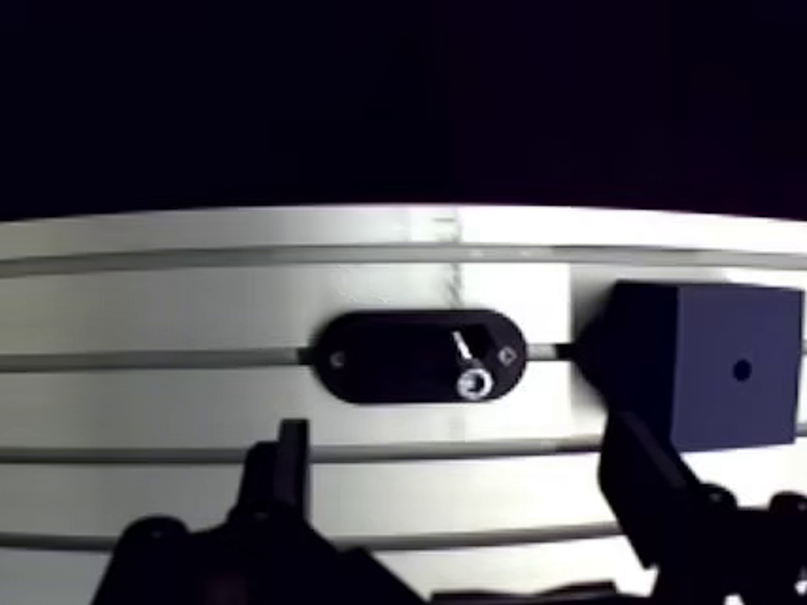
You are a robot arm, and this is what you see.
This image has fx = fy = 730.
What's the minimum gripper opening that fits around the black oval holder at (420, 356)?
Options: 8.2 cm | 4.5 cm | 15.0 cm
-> 4.5 cm
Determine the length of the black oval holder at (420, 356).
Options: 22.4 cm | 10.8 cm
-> 10.8 cm
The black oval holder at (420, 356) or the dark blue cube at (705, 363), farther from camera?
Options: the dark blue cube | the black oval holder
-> the black oval holder
